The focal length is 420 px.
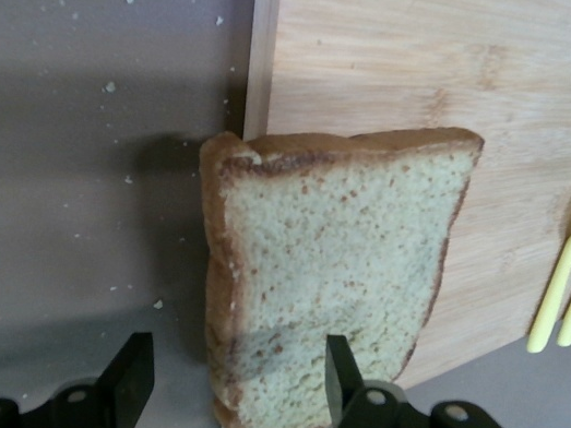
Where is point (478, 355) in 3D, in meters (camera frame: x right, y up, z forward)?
(0.134, -0.098, 0.300)

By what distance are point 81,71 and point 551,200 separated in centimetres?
26.3

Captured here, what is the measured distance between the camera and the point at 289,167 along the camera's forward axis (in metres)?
0.130

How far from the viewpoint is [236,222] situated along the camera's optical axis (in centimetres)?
12.8

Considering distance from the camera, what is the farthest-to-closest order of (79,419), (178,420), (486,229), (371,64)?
(486,229) > (178,420) > (371,64) > (79,419)

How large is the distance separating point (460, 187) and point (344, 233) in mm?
58

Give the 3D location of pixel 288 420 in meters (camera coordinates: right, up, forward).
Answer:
(0.001, -0.089, 0.185)

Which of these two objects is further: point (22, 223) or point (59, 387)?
point (59, 387)

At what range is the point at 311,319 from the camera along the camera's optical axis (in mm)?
165

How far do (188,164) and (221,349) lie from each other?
0.067 metres

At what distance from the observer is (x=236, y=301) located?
14.1 cm

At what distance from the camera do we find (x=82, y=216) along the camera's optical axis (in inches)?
5.38

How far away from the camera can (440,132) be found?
0.172m

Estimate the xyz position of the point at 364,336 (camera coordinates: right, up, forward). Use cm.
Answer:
(3.4, -5.4, 18.8)

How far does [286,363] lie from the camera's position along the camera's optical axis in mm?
168

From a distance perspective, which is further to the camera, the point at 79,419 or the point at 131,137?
the point at 131,137

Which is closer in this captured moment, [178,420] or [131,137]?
[131,137]

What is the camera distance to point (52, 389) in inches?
6.21

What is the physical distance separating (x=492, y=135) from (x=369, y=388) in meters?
0.143

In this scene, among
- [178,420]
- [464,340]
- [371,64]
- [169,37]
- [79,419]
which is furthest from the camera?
[464,340]

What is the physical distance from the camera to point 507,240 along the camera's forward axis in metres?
0.252

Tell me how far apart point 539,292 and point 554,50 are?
0.583ft

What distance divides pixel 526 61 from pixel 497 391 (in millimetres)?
302
